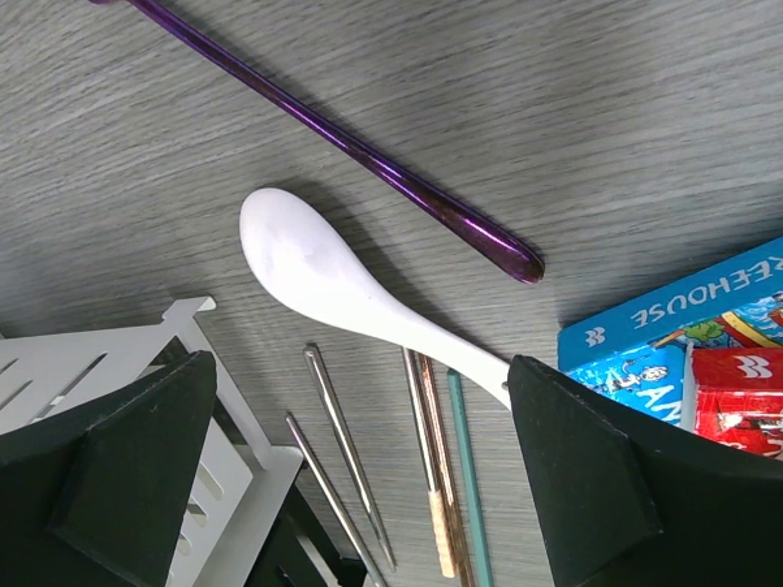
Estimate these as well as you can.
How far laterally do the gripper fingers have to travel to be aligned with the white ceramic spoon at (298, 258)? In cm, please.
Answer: Maybe 2.1 centimetres left.
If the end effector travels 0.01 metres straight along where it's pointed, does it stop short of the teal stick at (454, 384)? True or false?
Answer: true
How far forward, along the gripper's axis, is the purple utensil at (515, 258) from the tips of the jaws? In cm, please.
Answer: That'd be 3.1 centimetres.
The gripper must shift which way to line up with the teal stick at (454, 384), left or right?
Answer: My answer: right.
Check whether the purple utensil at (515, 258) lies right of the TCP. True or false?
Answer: true
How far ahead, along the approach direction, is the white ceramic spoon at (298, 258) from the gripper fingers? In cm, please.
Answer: Approximately 3.9 centimetres.
